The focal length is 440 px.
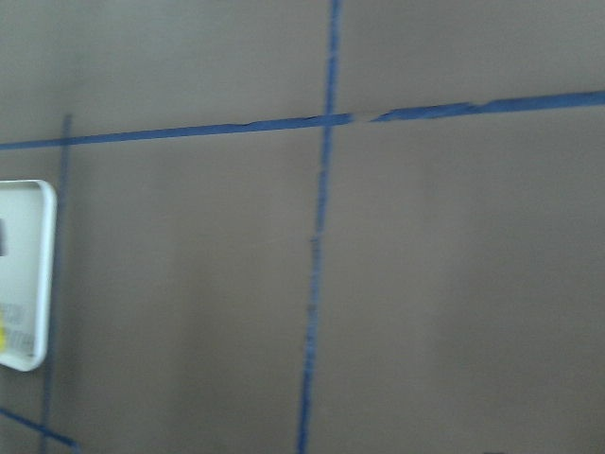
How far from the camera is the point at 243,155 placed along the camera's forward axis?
1.308 ft

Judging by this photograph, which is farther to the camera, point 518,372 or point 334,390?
point 334,390

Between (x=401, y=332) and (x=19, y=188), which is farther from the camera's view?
(x=19, y=188)

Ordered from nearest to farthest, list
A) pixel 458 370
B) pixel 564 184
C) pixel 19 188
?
1. pixel 564 184
2. pixel 458 370
3. pixel 19 188

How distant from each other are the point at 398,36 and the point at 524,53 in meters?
0.094

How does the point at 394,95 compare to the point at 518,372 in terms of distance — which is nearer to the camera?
the point at 518,372

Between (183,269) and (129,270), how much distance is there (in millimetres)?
68

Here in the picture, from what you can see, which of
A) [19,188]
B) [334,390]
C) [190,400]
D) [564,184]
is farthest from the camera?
[19,188]

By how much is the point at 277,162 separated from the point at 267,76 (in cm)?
7.8

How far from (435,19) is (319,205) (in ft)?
0.559

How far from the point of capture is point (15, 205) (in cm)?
51.2

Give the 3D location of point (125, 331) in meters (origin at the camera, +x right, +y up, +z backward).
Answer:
(-0.183, -0.109, -0.448)

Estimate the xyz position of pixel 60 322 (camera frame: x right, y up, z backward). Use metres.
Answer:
(-0.268, -0.107, -0.482)

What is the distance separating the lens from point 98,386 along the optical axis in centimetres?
46.0

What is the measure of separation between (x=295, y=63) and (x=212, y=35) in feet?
0.308

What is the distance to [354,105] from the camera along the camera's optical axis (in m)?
0.360

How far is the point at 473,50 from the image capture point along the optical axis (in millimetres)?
327

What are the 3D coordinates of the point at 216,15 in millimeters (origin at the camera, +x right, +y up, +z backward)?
(-82, 198, -411)

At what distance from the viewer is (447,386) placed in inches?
13.04

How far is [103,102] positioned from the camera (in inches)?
18.23

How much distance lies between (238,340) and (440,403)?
179mm

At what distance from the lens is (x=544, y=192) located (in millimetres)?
308

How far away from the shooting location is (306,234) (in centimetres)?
37.5
